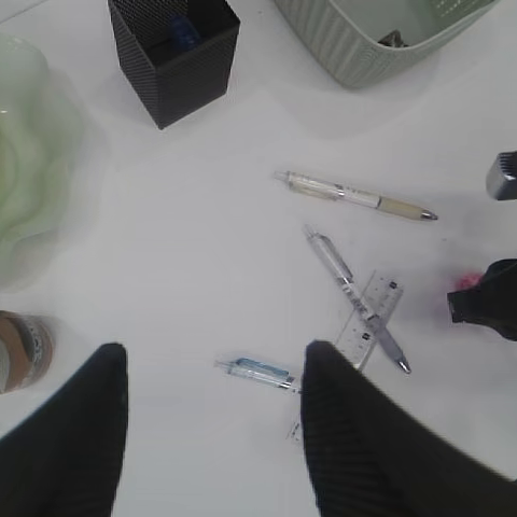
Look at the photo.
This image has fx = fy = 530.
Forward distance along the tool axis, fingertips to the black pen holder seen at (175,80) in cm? 31.0 cm
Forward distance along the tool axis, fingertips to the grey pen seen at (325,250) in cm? 31.8 cm
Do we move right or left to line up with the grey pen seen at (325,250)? right
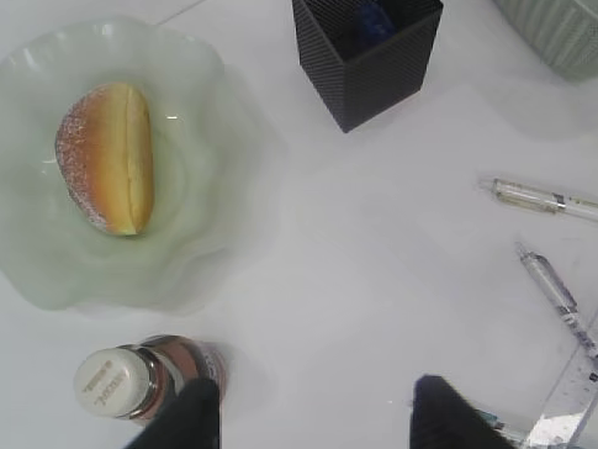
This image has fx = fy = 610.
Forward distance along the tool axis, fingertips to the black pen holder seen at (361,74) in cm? 30.4 cm
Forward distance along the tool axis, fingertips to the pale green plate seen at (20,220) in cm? 32.9 cm
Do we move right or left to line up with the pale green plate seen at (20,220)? left
